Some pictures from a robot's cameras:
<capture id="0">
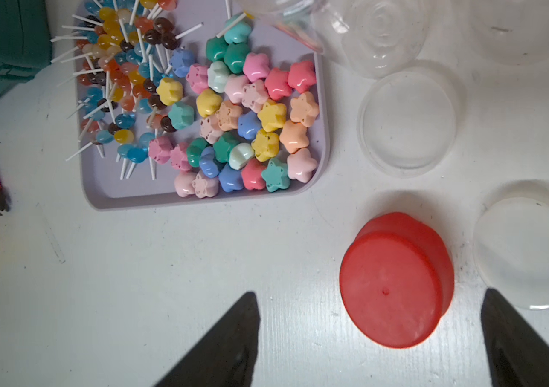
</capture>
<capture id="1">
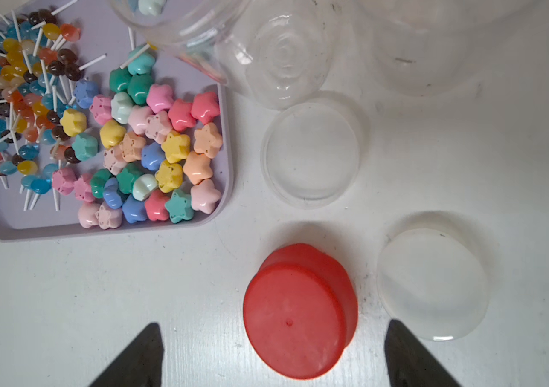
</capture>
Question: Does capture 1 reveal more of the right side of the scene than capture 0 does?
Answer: Yes

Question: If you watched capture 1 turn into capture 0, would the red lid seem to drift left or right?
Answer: Right

